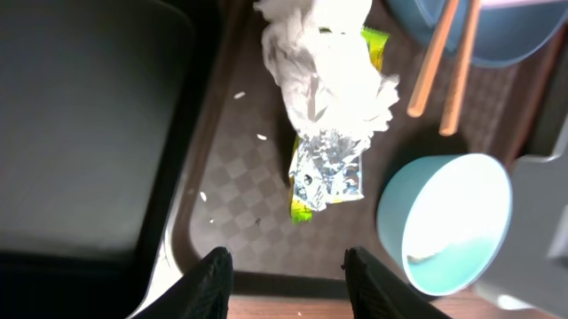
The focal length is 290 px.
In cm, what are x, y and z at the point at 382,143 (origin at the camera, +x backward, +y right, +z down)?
(-24.1, 8.1, -1.4)

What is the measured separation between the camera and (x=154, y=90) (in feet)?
0.55

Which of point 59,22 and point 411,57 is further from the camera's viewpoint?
point 411,57

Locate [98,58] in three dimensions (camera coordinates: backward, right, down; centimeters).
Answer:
(-15.5, -10.2, -5.6)

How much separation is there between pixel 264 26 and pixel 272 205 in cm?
12.3

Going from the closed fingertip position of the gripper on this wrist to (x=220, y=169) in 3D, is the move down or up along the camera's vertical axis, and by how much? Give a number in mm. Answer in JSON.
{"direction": "up", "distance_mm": 27}

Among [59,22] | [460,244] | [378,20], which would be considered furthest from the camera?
[460,244]

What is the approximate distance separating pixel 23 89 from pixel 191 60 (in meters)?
0.09

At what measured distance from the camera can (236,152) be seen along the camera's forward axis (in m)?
0.19

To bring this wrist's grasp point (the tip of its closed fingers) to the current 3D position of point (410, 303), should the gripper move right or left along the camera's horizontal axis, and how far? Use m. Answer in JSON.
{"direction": "right", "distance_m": 0.026}

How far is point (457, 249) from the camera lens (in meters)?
0.27

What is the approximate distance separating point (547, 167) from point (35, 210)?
0.43 m

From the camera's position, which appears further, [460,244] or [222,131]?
[460,244]

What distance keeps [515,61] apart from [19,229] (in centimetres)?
34.1

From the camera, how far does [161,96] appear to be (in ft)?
0.56

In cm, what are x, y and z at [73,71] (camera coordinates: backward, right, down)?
(-15.2, -11.3, -4.7)

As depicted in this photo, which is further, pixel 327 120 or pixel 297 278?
pixel 297 278

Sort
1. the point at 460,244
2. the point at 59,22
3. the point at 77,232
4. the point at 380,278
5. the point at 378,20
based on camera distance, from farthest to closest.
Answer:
the point at 460,244 > the point at 378,20 > the point at 77,232 > the point at 59,22 > the point at 380,278

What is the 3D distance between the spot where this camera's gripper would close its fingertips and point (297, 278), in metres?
0.15

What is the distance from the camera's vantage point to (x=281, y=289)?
0.22 metres

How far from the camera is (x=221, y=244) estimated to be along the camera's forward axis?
20.3cm

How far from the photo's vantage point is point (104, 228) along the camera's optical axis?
0.17 meters

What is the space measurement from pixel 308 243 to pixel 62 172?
171 mm

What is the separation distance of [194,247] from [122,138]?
0.09 m

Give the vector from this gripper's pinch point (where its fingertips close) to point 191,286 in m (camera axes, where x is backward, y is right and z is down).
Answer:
(0.029, -0.021, -0.005)

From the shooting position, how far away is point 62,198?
0.528ft

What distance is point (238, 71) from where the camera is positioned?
0.606 feet
